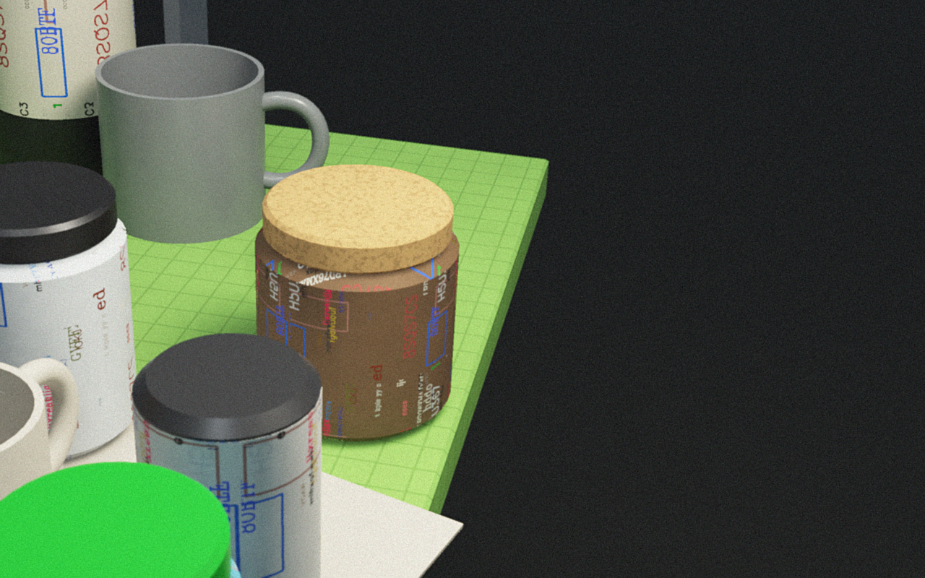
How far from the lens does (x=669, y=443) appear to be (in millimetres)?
2103

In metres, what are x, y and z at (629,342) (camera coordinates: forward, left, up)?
(2.369, -0.295, -0.095)

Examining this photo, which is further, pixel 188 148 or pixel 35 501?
pixel 188 148

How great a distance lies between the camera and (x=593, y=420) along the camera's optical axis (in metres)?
2.15

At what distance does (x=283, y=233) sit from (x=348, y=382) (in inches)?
2.72

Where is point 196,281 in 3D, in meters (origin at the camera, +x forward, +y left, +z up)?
(0.705, 0.139, 0.004)

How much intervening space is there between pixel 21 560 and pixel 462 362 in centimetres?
37.2

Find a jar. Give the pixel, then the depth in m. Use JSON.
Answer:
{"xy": [362, 292], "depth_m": 0.544}

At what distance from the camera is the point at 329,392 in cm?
56.8

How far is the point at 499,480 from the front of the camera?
199.5 centimetres

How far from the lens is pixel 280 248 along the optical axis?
0.55 meters

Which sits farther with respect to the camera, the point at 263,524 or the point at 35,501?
the point at 263,524

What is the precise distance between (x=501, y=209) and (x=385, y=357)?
26.0 cm

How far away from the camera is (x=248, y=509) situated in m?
0.37

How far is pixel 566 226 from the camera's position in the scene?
277.0cm

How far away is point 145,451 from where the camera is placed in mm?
371

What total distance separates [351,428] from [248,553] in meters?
0.20

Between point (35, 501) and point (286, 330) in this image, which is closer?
point (35, 501)
